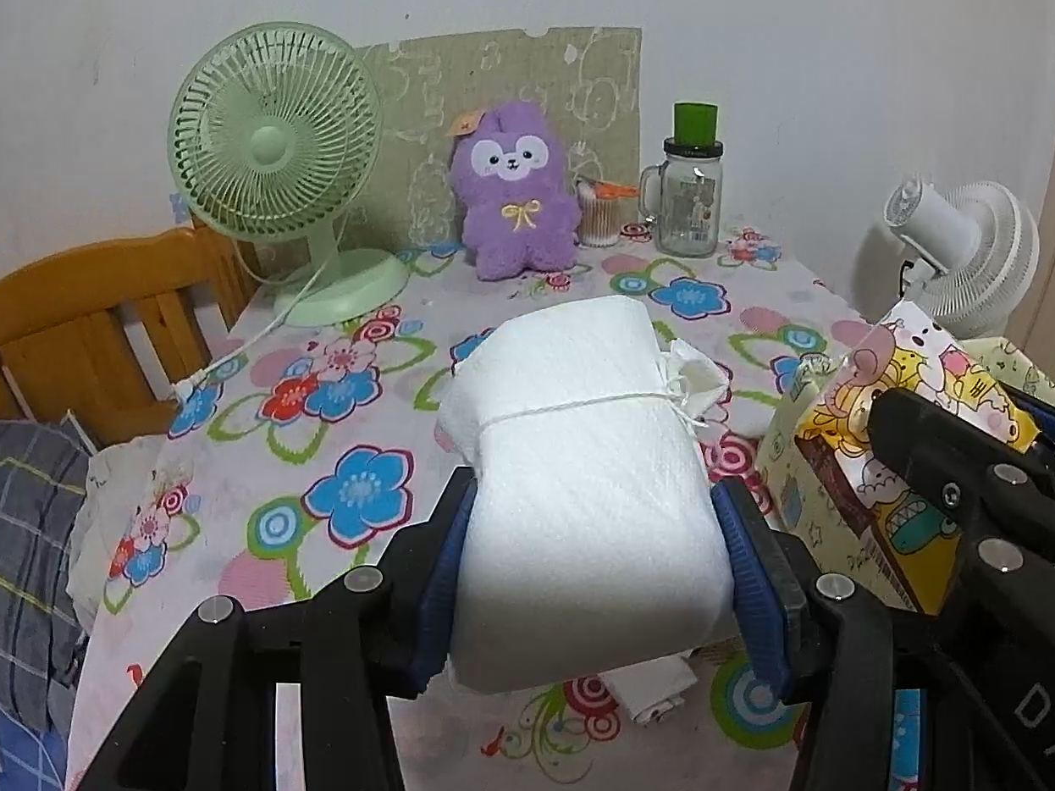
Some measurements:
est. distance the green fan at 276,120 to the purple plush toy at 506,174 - 26.9 cm
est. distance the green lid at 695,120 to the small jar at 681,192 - 8.9 cm
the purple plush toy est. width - 12.2 cm
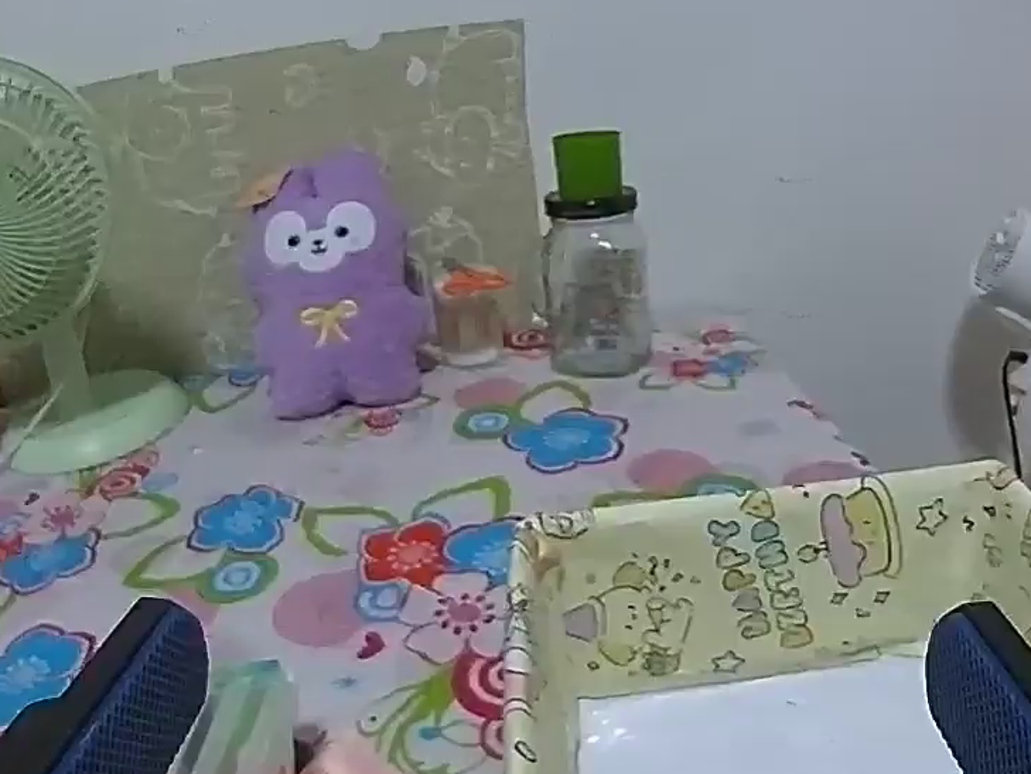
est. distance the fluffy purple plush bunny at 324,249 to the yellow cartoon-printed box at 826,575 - 47.6 cm
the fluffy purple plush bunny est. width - 12.7 cm
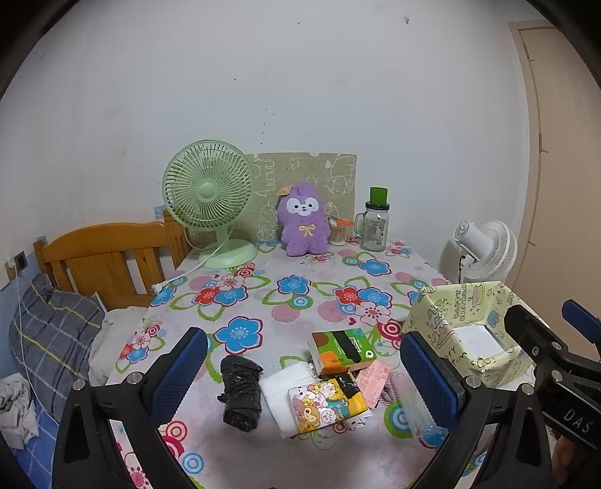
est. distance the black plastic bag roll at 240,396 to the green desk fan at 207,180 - 41.5 cm
